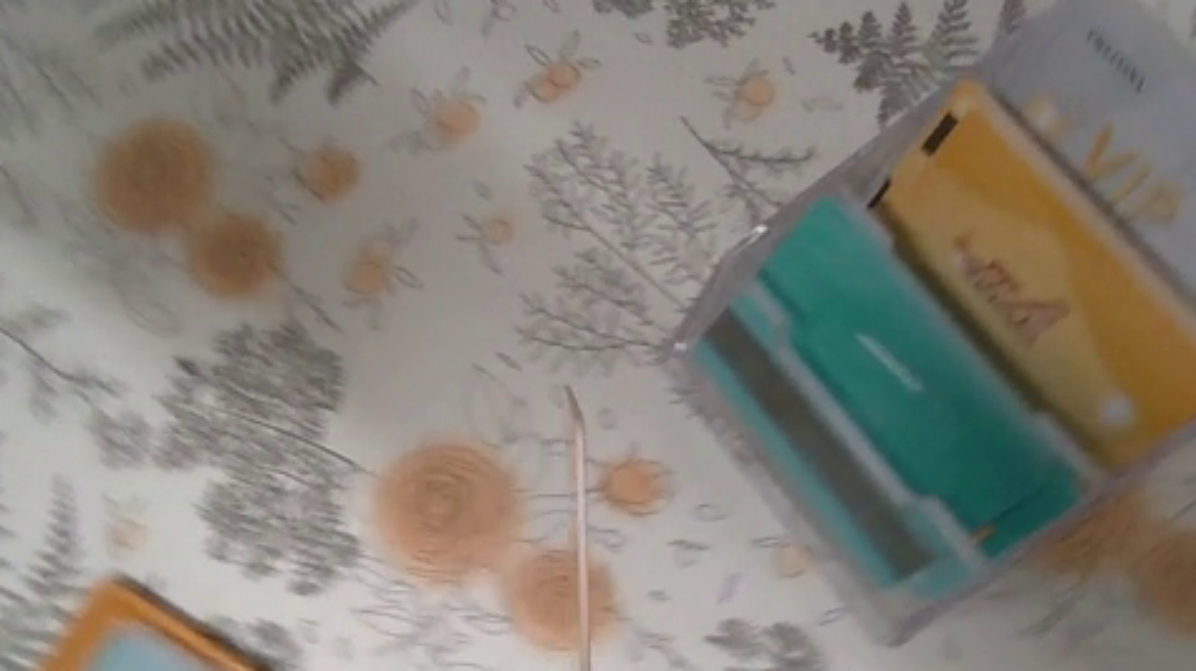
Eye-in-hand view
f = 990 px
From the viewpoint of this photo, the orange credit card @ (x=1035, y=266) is 9in away.
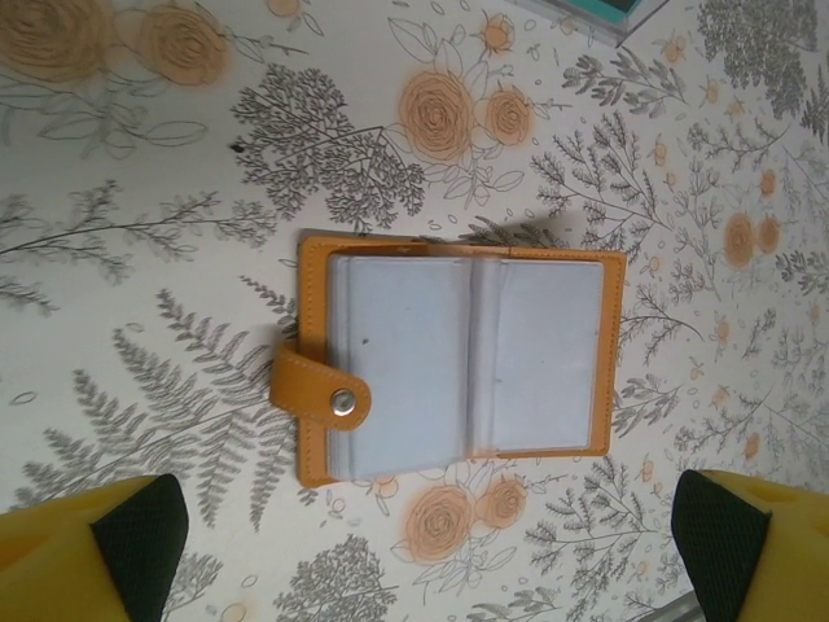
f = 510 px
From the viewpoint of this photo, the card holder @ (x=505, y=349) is 10in away.
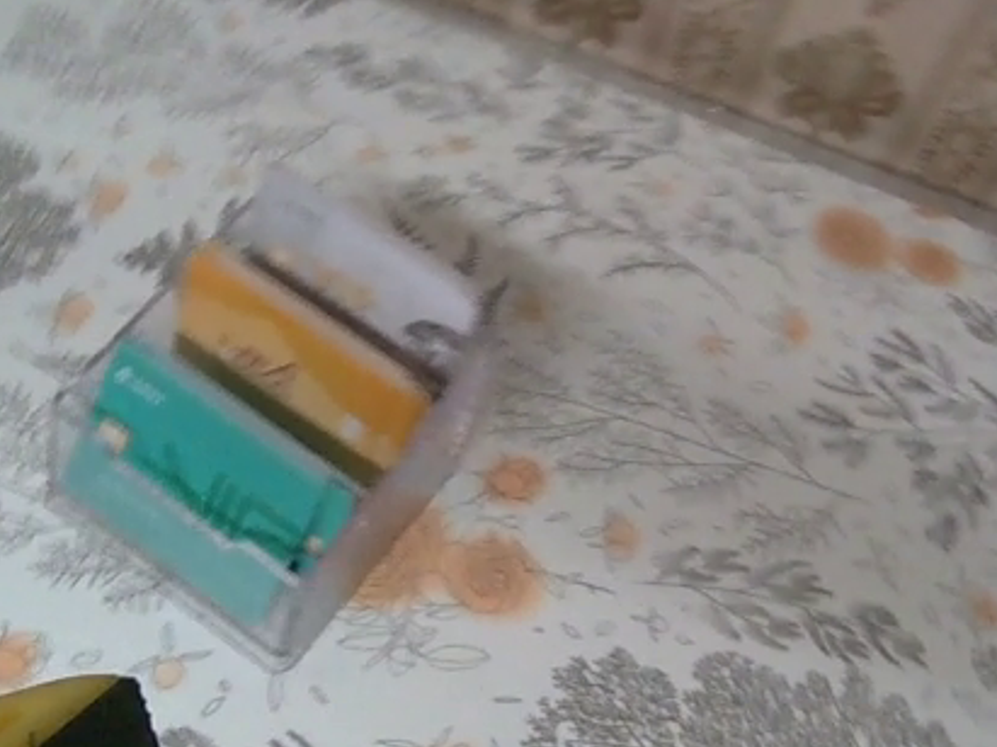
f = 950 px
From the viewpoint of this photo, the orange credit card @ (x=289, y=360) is 12in away.
